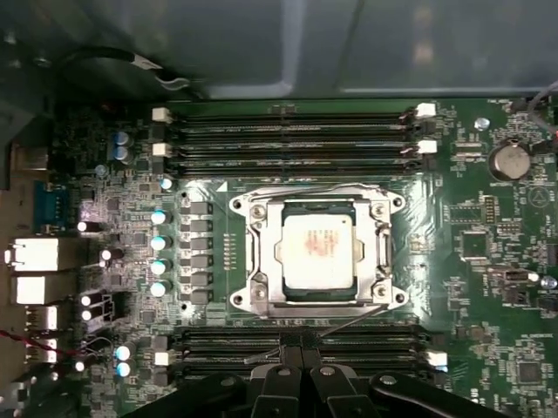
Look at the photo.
[INFO] measured depth of the green circuit board seen at (488, 288): 20 cm
[INFO] the green circuit board seen at (488, 288) to the surface at (259, 239) straight line: 14 cm
[INFO] depth to the surface at (60, 357): 19 cm
[INFO] the thin silver cpu cover seen at (262, 262) distance to camera: 20 cm
[INFO] the surface at (311, 294) camera depth: 20 cm
[INFO] the thin silver cpu cover seen at (262, 262)–the surface at (12, 225) distance: 13 cm
[INFO] the surface at (12, 225) z-depth: 18 cm
[INFO] depth at the surface at (484, 374): 20 cm
